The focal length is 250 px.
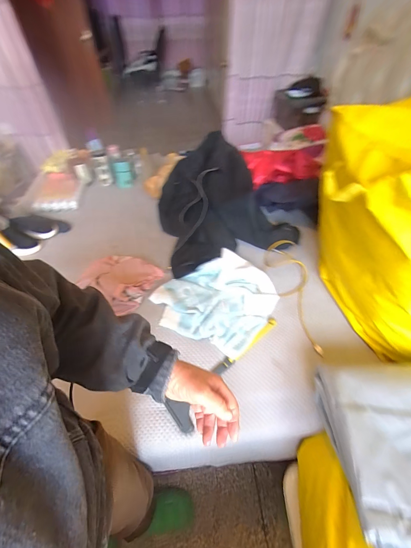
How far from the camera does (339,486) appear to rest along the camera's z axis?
0.534 m

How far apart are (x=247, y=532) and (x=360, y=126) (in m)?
1.399

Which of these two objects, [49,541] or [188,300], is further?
[188,300]

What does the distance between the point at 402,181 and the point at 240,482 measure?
3.954ft

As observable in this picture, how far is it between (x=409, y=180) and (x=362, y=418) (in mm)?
491

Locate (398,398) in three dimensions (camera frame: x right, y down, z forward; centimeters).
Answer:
(42.2, 27.1, 54.0)

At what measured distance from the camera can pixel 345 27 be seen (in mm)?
1529

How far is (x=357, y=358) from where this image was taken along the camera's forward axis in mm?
747

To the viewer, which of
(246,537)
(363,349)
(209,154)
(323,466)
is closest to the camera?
(323,466)

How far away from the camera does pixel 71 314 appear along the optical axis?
293 mm

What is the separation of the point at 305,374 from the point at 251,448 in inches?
10.06

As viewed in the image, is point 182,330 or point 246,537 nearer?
point 182,330

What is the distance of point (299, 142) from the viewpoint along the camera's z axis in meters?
1.547

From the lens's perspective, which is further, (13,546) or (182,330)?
(182,330)

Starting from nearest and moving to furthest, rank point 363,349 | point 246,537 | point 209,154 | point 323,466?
point 323,466
point 363,349
point 246,537
point 209,154

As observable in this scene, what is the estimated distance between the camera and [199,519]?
37.55 inches

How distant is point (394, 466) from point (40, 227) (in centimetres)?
156.8

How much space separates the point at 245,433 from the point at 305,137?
1604 millimetres

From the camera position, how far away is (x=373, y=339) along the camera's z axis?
761mm

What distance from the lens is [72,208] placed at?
1.323 m

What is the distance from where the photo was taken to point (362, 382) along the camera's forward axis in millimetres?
573

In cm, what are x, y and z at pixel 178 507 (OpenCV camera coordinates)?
(-10.1, 86.7, 92.0)

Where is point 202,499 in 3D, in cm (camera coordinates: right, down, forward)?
(-1.3, 90.6, 99.6)
